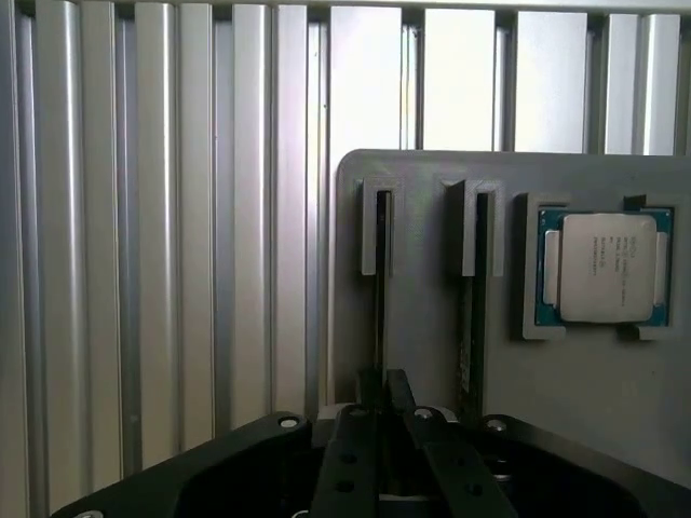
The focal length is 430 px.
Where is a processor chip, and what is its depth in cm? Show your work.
Pixel: (608, 254)
Endpoints: (607, 214), (607, 322)
Span in the image = 322 - 214 = 108 px
Physical span ≈ 4.2 cm
Depth = focal length * physical span / span in the image = 430 * 4.2 / 108 = 16.7 cm
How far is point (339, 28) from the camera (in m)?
0.178
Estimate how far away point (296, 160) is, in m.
0.180
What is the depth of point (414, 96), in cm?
18.1
